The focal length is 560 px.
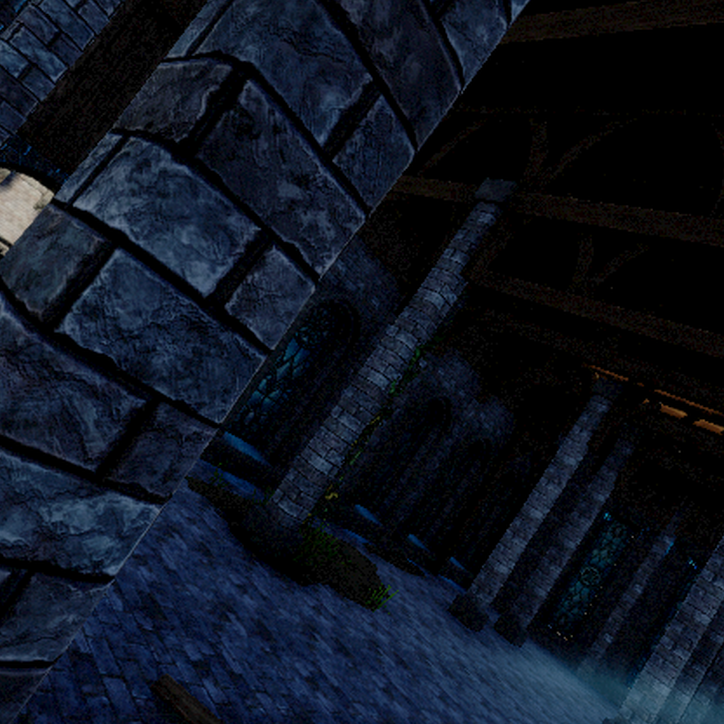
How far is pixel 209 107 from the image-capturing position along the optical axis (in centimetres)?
102

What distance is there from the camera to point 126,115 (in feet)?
3.95

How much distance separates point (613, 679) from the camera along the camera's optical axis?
18405 mm

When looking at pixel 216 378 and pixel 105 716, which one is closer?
pixel 216 378

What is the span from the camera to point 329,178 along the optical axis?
118cm

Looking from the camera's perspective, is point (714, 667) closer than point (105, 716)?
No

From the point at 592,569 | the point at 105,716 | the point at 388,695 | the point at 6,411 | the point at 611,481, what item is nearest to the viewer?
the point at 6,411

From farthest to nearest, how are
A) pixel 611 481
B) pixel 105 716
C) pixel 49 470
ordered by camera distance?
pixel 611 481
pixel 105 716
pixel 49 470

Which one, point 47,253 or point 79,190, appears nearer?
point 47,253

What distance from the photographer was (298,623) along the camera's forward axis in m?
6.75

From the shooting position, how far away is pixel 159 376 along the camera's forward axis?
1.08m

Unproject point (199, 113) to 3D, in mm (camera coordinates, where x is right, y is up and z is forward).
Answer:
(-300, 454, 1014)

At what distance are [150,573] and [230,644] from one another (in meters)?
1.06

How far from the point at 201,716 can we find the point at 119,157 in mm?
4076

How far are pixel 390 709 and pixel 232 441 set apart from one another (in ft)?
22.7

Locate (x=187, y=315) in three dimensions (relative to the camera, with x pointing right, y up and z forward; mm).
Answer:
(-343, 91, 1080)

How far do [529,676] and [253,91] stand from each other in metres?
15.1

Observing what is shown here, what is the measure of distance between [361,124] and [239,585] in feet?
21.3

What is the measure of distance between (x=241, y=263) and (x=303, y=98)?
34 centimetres

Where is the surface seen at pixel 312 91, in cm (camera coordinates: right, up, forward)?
(-10, 53, 109)

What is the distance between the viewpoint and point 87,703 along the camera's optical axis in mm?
3335

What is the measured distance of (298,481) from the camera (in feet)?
27.9

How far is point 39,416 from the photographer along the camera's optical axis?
0.96 m
